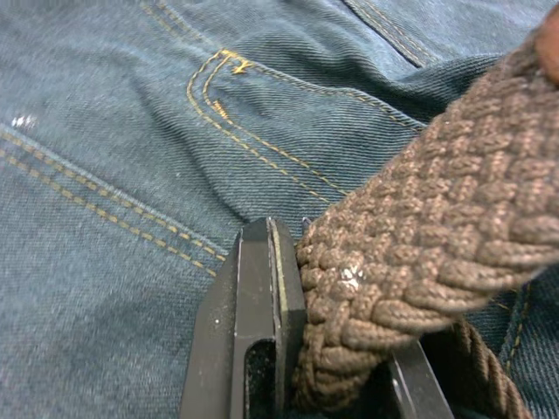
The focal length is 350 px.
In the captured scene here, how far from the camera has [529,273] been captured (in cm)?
4.4

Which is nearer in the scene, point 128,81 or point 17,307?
point 17,307

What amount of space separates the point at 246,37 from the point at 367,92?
2.37 inches

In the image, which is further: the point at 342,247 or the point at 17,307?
the point at 17,307

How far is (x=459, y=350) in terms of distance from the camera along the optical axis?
0.065 metres

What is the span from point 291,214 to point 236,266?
0.046 meters

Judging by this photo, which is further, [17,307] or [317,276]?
[17,307]

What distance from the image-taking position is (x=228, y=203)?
111 millimetres

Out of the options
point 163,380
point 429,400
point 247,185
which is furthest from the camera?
point 247,185

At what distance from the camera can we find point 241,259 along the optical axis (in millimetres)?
66

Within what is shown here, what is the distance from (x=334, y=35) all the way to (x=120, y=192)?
115 mm

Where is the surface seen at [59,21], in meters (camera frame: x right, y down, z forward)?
(-0.098, -0.085, 0.154)

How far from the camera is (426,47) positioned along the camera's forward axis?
6.45 inches

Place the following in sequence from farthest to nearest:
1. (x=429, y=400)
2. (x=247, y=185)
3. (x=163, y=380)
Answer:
(x=247, y=185)
(x=163, y=380)
(x=429, y=400)

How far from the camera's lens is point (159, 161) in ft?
0.390

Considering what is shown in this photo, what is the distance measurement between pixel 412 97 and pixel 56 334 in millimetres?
138

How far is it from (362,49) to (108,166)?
0.374ft

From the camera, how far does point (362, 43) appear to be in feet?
0.504

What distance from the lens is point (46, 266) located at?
102 mm

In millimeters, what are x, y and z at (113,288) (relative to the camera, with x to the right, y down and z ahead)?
(-47, 23, 99)

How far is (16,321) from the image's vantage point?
9.3 centimetres

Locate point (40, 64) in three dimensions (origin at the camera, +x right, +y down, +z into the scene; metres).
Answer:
(-0.099, -0.061, 0.143)

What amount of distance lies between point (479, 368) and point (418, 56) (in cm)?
14.2
